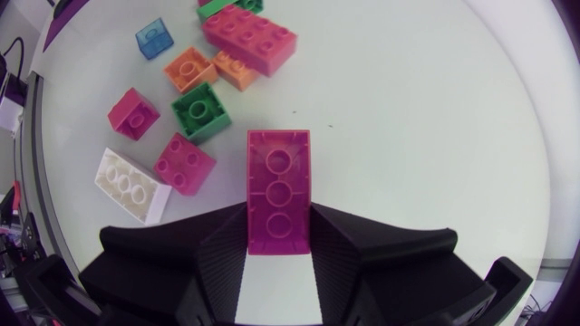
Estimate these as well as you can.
Operator: Ignore everything else; how wide is the big pink brick at (278, 177)?
Robot: Around 3.1 cm, I'd say.
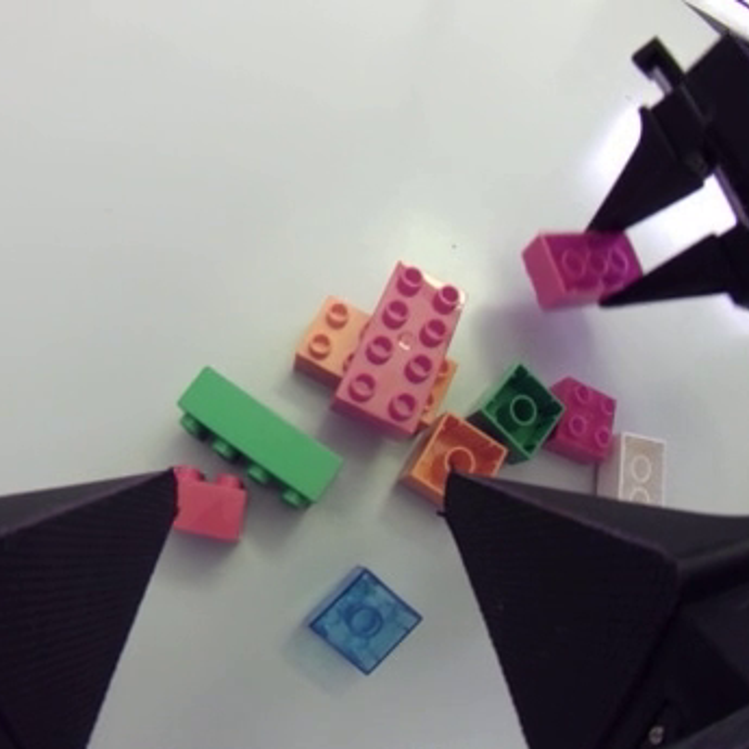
Operator: Ignore everything else; how wide is the long green brick at (259, 435)?
Robot: Around 2.1 cm, I'd say.
